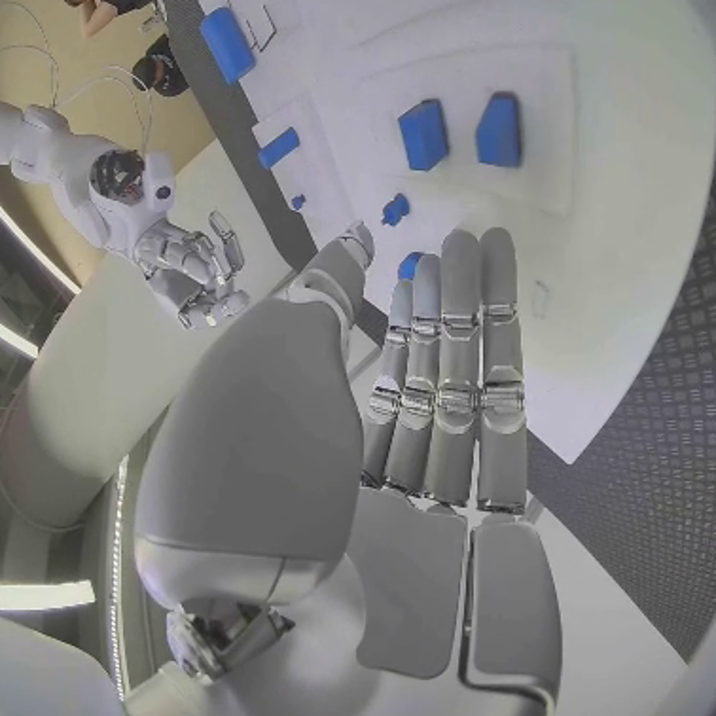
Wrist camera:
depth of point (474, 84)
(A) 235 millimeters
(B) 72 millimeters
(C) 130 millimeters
(B) 72 millimeters
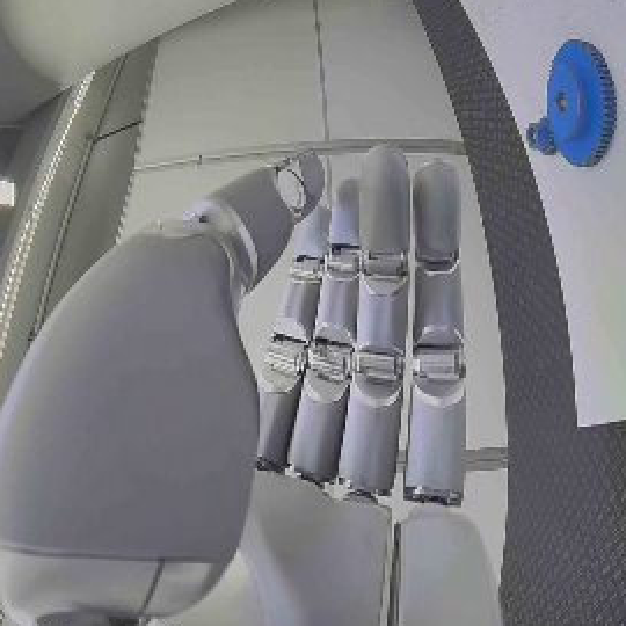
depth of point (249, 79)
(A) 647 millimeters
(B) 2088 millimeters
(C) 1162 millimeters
(C) 1162 millimeters
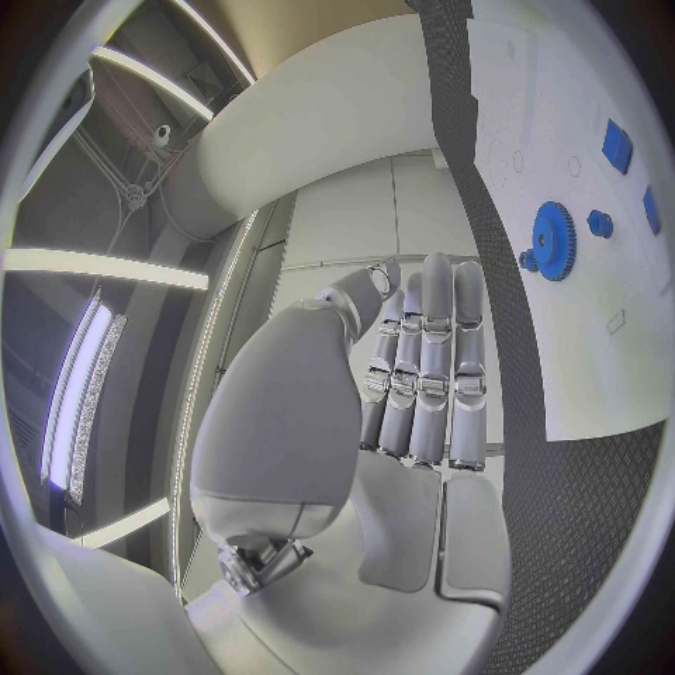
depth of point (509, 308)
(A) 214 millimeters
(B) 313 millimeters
(A) 214 millimeters
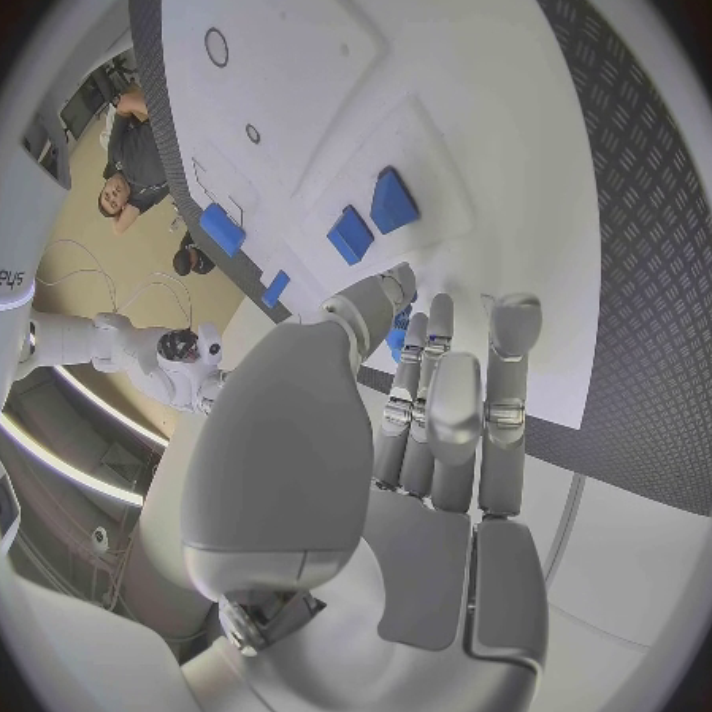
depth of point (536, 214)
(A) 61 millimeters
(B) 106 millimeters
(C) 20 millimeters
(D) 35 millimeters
(A) 61 millimeters
